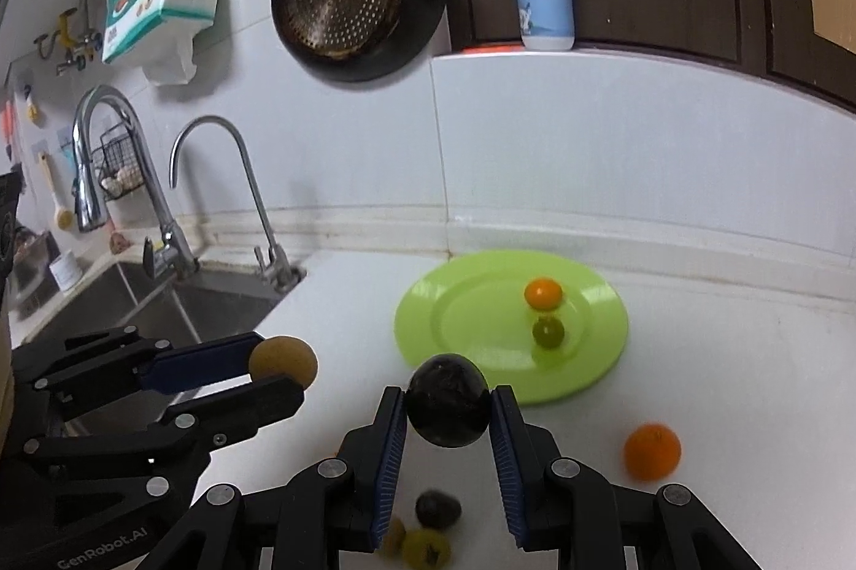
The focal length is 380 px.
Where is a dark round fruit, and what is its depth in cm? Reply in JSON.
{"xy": [447, 400], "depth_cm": 11.1}
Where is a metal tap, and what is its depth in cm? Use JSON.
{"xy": [280, 273], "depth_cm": 47.5}
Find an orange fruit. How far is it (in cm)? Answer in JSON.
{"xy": [651, 453], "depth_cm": 20.2}
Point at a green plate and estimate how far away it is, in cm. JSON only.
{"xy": [470, 309], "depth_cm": 37.9}
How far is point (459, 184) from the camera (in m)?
0.437
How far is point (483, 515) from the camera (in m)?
0.213
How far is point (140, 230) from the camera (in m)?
0.721
